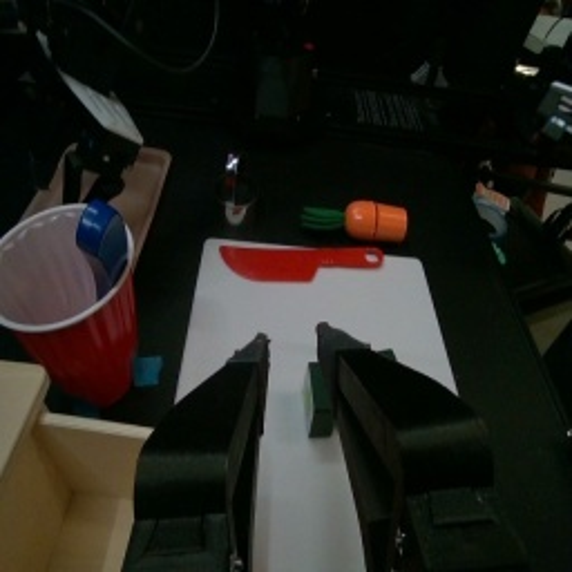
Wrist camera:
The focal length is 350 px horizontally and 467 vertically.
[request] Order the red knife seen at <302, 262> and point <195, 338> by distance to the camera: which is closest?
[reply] point <195, 338>
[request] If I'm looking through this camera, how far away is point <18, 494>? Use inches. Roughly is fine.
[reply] around 7 inches
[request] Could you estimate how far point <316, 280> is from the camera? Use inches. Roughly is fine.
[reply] around 15 inches
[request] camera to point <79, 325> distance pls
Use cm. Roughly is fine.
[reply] around 22 centimeters
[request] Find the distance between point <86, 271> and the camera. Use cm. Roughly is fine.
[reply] around 29 centimeters
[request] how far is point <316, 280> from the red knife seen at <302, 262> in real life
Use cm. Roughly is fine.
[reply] around 2 centimeters
